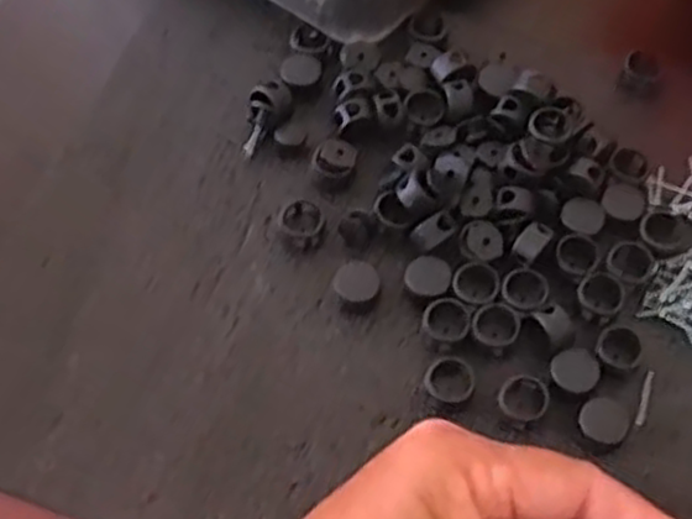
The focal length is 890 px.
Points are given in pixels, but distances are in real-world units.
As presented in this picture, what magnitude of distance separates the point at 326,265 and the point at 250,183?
0.158 feet

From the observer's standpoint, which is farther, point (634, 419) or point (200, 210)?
point (200, 210)

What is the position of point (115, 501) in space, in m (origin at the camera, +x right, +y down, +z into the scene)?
(-0.075, 0.078, 0.293)

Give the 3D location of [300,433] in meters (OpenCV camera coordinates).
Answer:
(-0.015, 0.059, 0.304)

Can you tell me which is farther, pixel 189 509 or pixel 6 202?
pixel 6 202

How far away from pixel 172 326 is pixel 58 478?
6.4 centimetres

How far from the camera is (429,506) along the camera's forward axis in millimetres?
229

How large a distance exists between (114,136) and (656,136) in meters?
0.218

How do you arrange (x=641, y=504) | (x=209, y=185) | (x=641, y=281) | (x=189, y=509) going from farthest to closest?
(x=209, y=185) → (x=641, y=281) → (x=189, y=509) → (x=641, y=504)

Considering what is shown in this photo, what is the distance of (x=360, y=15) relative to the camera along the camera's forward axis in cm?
36.7

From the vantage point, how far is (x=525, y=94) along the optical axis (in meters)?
0.346

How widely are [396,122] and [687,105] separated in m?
0.123

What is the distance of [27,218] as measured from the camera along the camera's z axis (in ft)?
1.130

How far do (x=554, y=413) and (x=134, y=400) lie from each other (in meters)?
0.144

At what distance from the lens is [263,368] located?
12.43 inches

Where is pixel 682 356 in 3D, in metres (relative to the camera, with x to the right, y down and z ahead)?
(0.120, 0.035, 0.312)

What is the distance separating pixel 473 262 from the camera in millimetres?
321

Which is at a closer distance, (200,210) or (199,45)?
(200,210)

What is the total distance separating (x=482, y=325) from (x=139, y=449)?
4.93 inches

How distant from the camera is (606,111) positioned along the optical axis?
0.359 metres

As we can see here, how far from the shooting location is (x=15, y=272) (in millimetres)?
330

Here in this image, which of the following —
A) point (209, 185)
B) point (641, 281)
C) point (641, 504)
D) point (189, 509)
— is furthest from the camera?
point (209, 185)

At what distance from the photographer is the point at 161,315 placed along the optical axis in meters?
0.326
